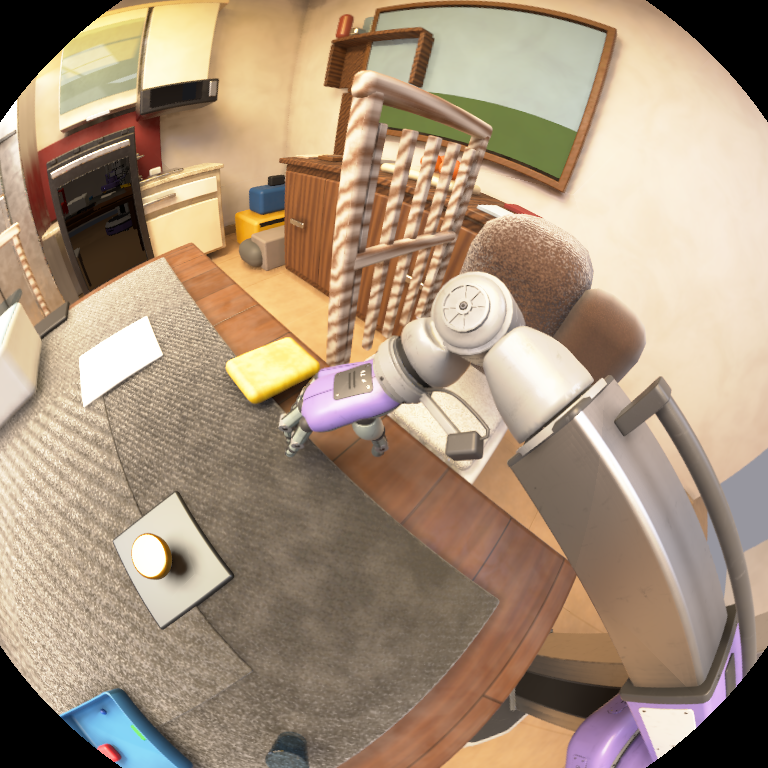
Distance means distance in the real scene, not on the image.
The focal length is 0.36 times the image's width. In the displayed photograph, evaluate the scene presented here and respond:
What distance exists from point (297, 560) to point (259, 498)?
9.2cm

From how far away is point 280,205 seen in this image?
210.5cm

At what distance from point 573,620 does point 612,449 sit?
1.519 m

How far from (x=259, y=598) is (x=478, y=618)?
267mm

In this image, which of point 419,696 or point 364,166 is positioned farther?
point 364,166

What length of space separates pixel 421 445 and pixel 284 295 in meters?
1.807

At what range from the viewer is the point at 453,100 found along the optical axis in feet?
3.542

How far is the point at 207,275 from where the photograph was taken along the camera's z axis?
624 millimetres

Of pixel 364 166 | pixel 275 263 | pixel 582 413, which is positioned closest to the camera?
pixel 582 413

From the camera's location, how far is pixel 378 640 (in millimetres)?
225

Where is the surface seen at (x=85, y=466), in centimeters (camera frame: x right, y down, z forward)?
(-47.3, 13.1, 24.7)

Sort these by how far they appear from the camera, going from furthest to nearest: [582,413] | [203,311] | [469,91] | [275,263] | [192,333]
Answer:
[275,263] > [469,91] > [203,311] > [192,333] > [582,413]

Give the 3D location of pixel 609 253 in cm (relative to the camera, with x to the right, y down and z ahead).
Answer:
(132.0, -76.4, 113.7)

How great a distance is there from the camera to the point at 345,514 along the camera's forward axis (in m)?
0.322

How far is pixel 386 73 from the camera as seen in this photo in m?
1.136

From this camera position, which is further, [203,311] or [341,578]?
[203,311]

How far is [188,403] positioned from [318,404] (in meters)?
0.272

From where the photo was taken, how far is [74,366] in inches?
13.51

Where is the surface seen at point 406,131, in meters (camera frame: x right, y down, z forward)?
(0.047, -0.522, 0.412)

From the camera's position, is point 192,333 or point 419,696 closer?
point 419,696

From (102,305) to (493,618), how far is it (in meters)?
1.083

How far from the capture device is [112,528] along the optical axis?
21.5 cm

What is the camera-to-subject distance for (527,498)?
120.4cm
